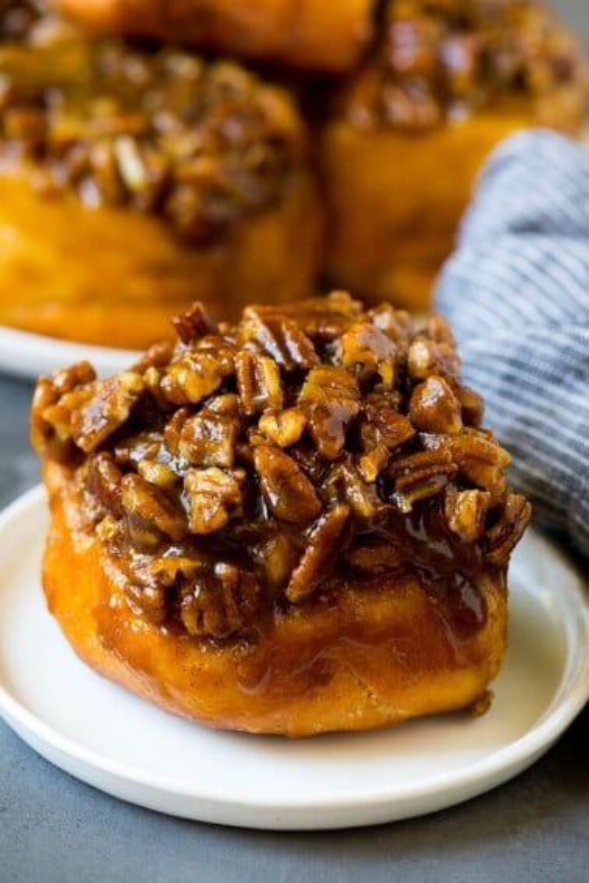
How wide should I open the fingers to get around the sticky bun @ (284, 522), in centimetres? Number only.
8.8
What's the camera depth reading for the sticky bun @ (284, 522), in centimetres? Number only.
36.7
